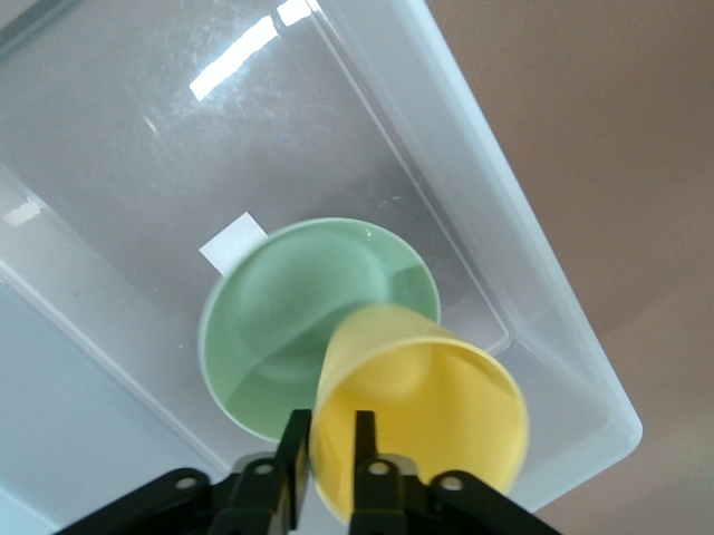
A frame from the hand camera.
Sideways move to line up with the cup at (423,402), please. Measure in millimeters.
Estimate: 43 millimeters right.
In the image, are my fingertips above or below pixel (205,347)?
In the image, the fingertips are below pixel (205,347).
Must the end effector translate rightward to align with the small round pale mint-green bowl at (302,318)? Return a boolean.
False
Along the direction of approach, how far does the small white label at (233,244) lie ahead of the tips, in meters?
About 0.083 meters.
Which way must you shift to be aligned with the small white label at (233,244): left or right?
Left, that's it.
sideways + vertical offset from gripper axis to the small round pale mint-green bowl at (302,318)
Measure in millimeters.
Go 24 millimeters left and 27 millimeters up.
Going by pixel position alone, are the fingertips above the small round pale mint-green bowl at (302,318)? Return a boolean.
False.
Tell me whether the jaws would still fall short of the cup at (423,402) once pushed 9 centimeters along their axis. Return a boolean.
False
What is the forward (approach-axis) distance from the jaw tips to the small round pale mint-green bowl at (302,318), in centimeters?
Estimated 9.3 centimeters.
